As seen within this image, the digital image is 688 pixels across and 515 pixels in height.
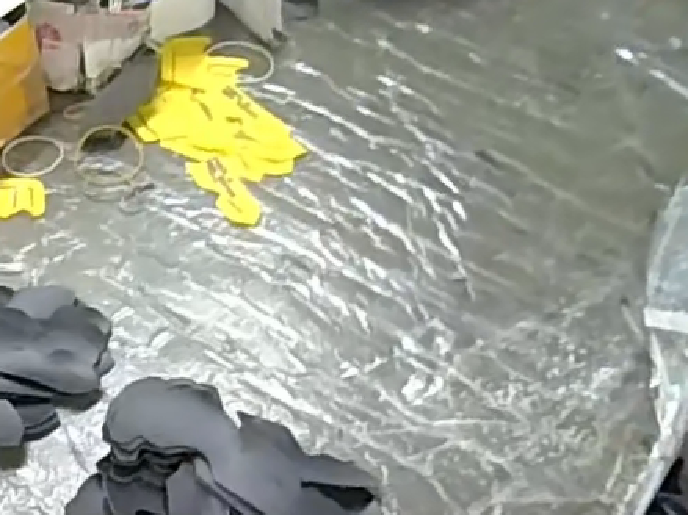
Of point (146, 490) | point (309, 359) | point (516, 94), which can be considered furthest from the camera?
point (516, 94)

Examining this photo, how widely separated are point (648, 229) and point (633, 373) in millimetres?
116

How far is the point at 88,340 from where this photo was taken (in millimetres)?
539

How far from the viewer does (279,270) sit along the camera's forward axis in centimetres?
59.7

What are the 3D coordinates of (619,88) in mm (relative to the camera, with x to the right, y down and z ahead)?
(196, -124, 730)

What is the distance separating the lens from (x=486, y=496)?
502 millimetres

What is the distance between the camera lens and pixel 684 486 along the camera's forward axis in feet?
3.921

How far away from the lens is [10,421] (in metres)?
0.492

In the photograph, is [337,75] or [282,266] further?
[337,75]

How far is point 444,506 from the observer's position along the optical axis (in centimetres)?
49.6

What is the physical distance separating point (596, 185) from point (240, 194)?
0.240 metres

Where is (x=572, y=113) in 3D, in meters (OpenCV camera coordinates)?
(0.161, -0.105, 0.718)

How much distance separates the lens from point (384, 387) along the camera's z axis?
0.544 metres

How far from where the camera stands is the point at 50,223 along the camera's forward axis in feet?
1.989

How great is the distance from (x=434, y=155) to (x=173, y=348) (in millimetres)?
246

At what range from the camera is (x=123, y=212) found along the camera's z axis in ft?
2.029

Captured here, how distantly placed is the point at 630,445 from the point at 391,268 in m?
0.172

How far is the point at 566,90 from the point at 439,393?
296 millimetres

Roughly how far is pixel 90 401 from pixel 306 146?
9.89 inches

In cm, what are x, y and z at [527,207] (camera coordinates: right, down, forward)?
(11.8, -3.3, 65.2)

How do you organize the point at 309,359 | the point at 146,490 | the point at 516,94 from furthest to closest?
the point at 516,94
the point at 309,359
the point at 146,490

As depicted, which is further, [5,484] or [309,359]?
[309,359]
